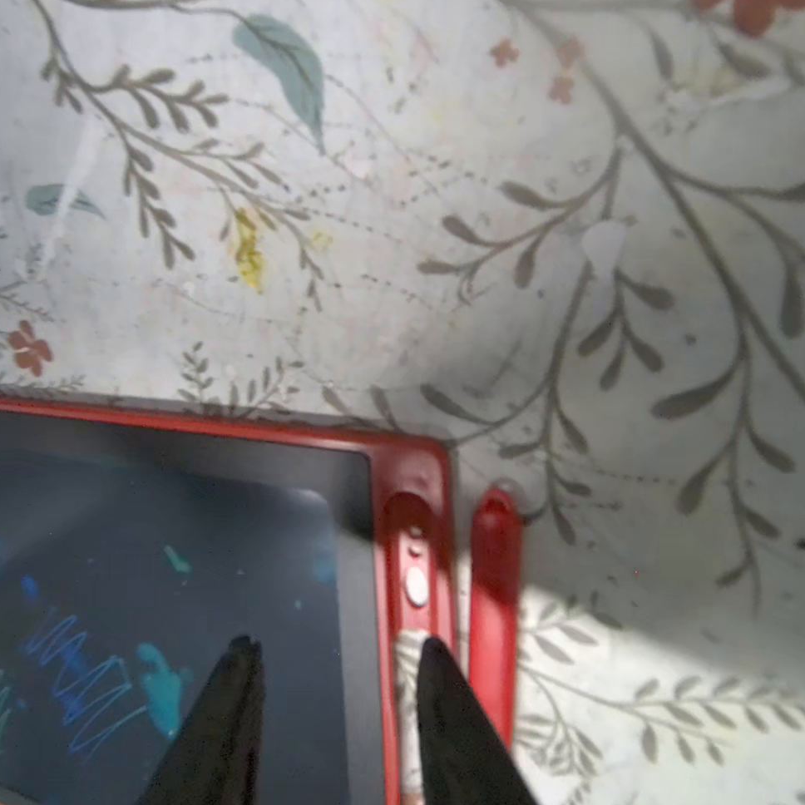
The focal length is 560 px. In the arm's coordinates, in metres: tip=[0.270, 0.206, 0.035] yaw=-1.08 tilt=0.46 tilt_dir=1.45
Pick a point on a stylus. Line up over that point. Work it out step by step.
Stylus: at (496, 521)
Spot straight below the gripper: (386, 592)
Error right in the picture ≈ 0.021 m
Error up in the picture ≈ 0.020 m
Picture right, in the arm's axes = (cos(yaw), sin(yaw)) = (cos(-1.08), sin(-1.08)) = (0.471, -0.882)
Picture up, in the arm's axes = (-sin(yaw), cos(yaw)) = (0.882, 0.471)
Move = error right × picture right + error up × picture up = 0.021 × (0.471, -0.882) + 0.020 × (0.882, 0.471) = (0.028, -0.009) m
New position = tip + move = (0.270, 0.206) + (0.028, -0.009) = (0.298, 0.197) m
Length of the move = √(0.028² + (-0.009)²) = 0.029 m
Lined up before the move (within 0.02 m)? 0.029 ≥ 0.02, so no
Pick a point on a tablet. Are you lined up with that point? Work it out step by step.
Tablet: at (64, 545)
Spot straight below the gripper: (386, 592)
Error right in the picture ≈ -0.091 m
Error up in the picture ≈ -0.009 m (as if seen from straight overhead; perspective puts the point's pixel above the landing spot)
Picture right, in the arm's axes = (cos(yaw), sin(yaw)) = (cos(-1.08), sin(-1.08)) = (0.471, -0.882)
Picture up, in the arm's axes = (-sin(yaw), cos(yaw)) = (0.882, 0.471)
Move = error right × picture right + error up × picture up = -0.091 × (0.471, -0.882) + (-0.009) × (0.882, 0.471) = (-0.051, 0.076) m
New position = tip + move = (0.270, 0.206) + (-0.051, 0.076) = (0.219, 0.282) m
Length of the move = √((-0.051)² + 0.076²) = 0.092 m
Lined up (within 0.02 m)? 0.092 ≥ 0.02, so no
